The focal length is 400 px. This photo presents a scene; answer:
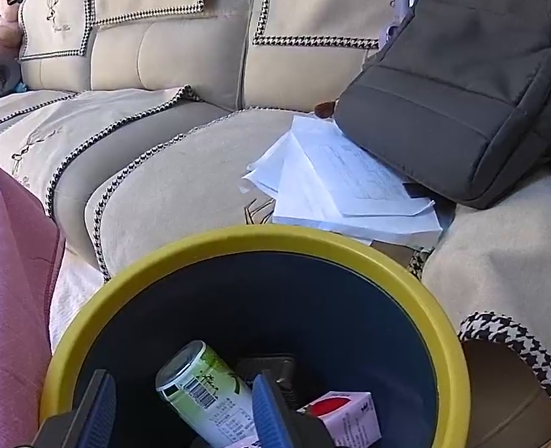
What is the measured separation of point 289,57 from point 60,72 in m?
1.124

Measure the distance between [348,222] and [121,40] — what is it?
47.62 inches

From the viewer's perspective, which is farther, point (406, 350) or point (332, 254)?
point (332, 254)

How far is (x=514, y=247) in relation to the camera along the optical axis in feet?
1.185

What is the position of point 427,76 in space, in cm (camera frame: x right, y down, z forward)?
(22.7, -21.4, 52.4)

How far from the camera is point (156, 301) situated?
0.265m

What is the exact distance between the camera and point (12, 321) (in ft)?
0.616

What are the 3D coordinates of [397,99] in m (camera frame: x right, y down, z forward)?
(0.178, -0.177, 0.537)

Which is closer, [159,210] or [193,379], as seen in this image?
[193,379]

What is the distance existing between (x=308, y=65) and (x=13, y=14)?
1749mm

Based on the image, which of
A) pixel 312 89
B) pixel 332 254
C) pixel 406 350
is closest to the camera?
pixel 406 350

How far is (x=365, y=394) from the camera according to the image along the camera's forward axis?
0.882 feet

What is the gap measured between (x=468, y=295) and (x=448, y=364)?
0.553ft

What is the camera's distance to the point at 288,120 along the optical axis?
0.935 m

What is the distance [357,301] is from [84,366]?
0.598ft

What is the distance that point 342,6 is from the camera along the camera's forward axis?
0.864 metres

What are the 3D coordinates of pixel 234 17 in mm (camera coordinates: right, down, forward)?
(-86, -602, 1061)

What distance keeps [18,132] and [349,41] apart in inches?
38.63

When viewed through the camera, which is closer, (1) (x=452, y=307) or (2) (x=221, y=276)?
(2) (x=221, y=276)

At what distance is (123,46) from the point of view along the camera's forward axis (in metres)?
1.272

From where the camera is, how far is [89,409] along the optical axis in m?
0.083

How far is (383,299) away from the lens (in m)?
0.250

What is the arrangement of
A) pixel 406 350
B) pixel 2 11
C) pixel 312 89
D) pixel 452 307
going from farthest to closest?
1. pixel 2 11
2. pixel 312 89
3. pixel 452 307
4. pixel 406 350
